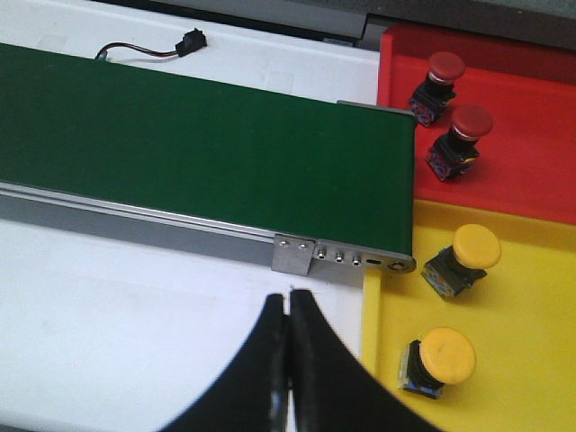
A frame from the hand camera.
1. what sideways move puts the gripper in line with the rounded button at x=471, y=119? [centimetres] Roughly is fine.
right: 17 centimetres
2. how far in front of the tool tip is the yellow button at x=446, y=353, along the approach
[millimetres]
about 152 millimetres
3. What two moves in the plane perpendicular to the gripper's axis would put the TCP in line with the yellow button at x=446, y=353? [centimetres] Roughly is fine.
right: 11 centimetres and down: 13 centimetres
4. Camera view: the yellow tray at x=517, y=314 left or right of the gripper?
right
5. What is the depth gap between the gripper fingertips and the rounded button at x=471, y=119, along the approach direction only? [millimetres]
about 322 millimetres
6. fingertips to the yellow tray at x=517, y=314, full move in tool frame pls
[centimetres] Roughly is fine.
right: 20 centimetres, down: 16 centimetres and forward: 25 centimetres
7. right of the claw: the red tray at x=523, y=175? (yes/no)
yes
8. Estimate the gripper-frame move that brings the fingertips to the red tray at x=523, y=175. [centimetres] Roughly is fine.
right: 25 centimetres, down: 7 centimetres and forward: 37 centimetres
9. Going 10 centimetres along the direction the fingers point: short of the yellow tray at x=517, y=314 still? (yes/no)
yes
